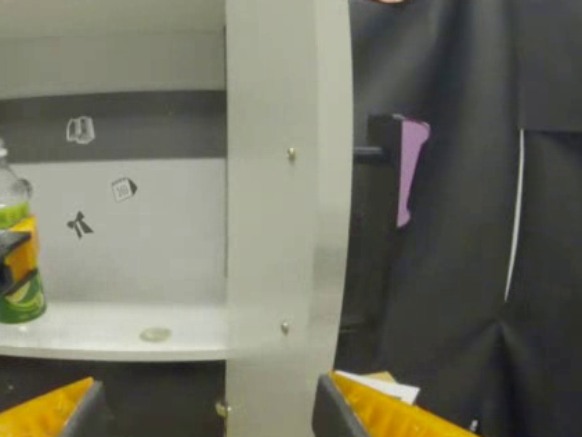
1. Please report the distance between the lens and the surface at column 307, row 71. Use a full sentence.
The estimated depth of the surface at column 307, row 71 from the camera is 18.3 centimetres.
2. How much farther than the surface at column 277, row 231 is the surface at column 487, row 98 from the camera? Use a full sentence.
Taking the surface at column 277, row 231 as the reference, the surface at column 487, row 98 is farther away by 74.8 centimetres.
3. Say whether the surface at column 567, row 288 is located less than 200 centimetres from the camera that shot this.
yep
